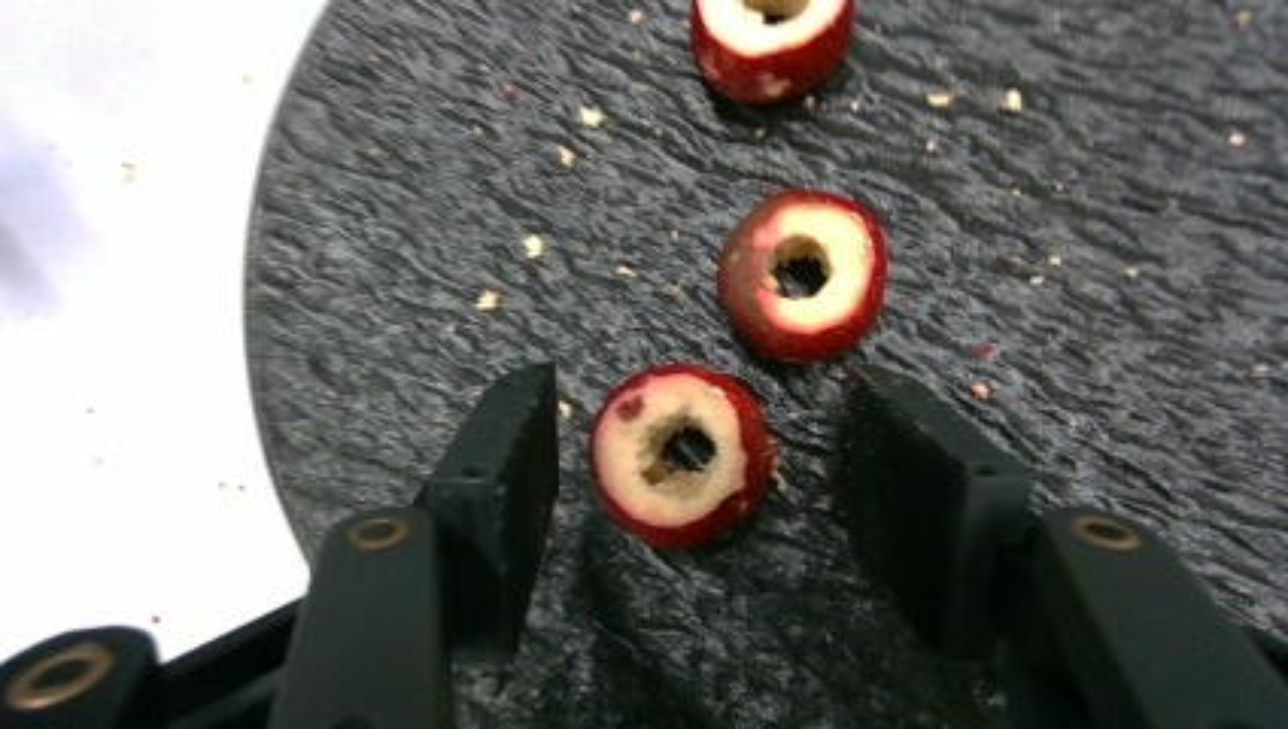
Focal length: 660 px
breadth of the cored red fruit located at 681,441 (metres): 0.03
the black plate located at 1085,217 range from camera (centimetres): 11
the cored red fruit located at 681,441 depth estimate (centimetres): 11
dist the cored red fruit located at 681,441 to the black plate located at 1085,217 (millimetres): 81
